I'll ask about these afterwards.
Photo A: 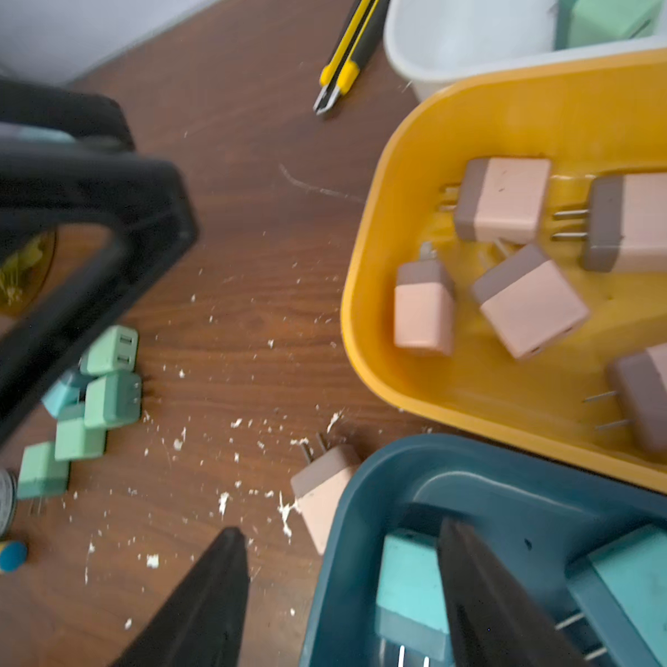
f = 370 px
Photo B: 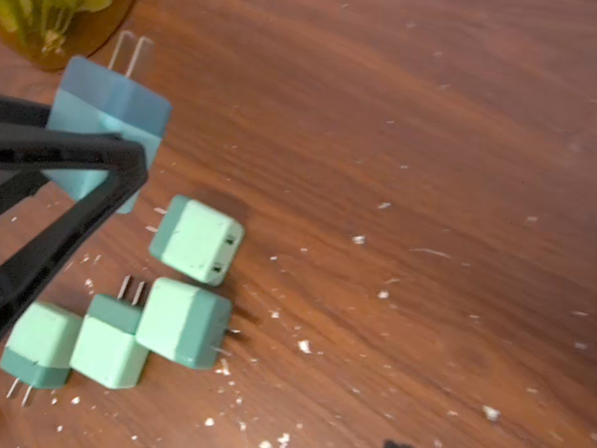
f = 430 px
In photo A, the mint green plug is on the left.
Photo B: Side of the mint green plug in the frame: left.
